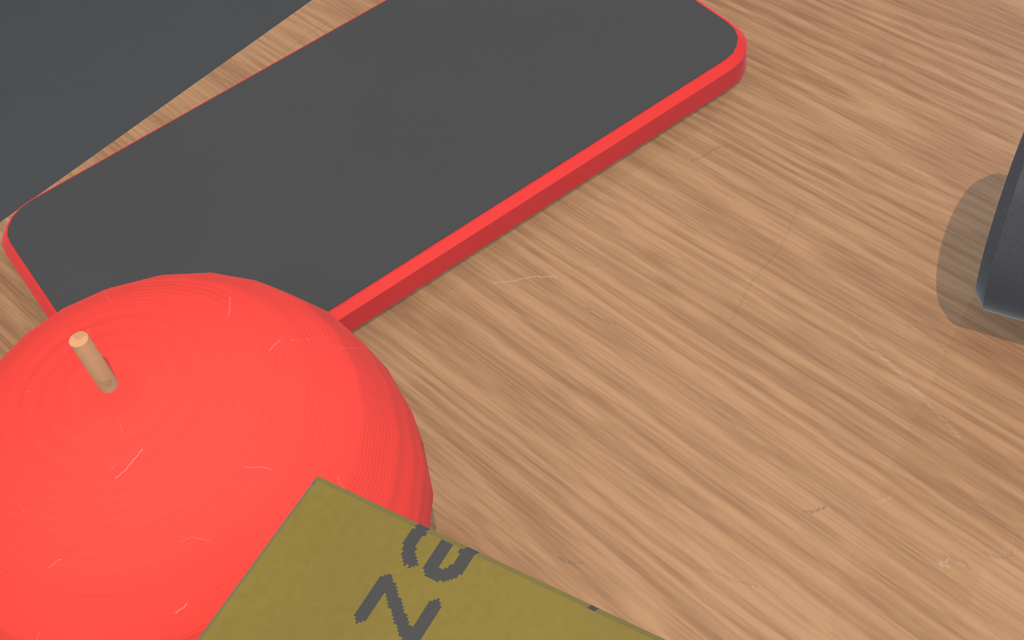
Does point (238, 404) or the phone seen at (380, 150) sit farther from the camera?
phone seen at (380, 150)
what is distance of point (24, 545) to the camera
Answer in cm. Leave out the unit.
16.5
Could you estimate how far point (395, 458) is from the camera? Answer in cm. Leave out the unit.
18.5
Compute the depth of point (162, 263) in camera coordinates. Answer in cm. Leave out the unit.
26.6
Estimate the distance between the camera and point (148, 267). Answer in cm. Leave out the unit.
26.6
is point (94, 417) more distant from the lens than point (450, 565)
Yes
For the log: distance between point (24, 545) and the phone seen at (380, 150)? Answer in cm. Leave out the unit.
13.4
